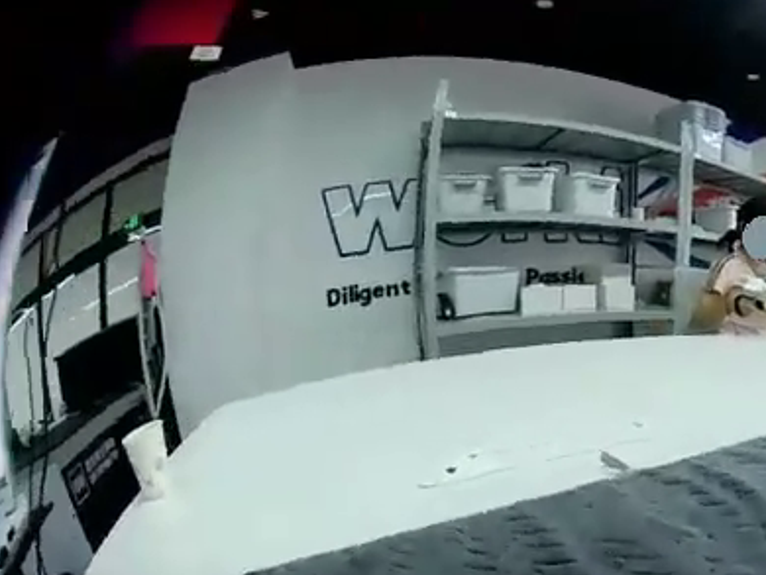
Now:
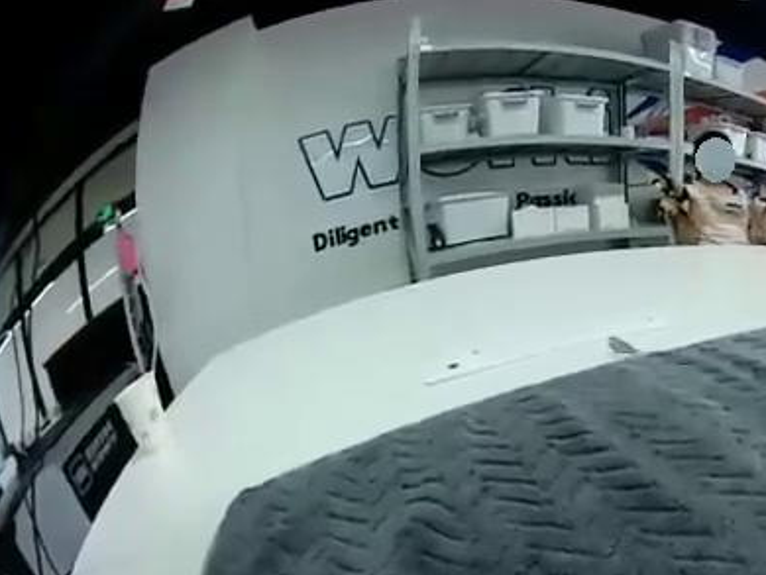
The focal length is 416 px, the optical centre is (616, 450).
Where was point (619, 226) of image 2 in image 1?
[625, 308]
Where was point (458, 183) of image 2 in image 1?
[471, 254]
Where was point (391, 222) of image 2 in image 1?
[403, 287]
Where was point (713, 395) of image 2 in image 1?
[696, 521]
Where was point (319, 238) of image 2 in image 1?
[332, 294]
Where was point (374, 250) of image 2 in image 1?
[385, 312]
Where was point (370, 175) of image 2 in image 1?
[387, 237]
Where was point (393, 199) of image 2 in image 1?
[408, 263]
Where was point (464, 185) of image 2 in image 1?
[477, 257]
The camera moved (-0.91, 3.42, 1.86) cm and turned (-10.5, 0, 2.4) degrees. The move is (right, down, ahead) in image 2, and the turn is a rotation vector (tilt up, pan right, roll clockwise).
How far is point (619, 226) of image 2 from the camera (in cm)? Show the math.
Match in image 1: (625, 308)
Lens distortion: too large to triangulate
Depth by eye ~ 239.5 cm
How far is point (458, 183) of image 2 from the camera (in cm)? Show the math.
Match in image 1: (471, 254)
Lens distortion: too large to triangulate
Depth by eye ~ 201.1 cm
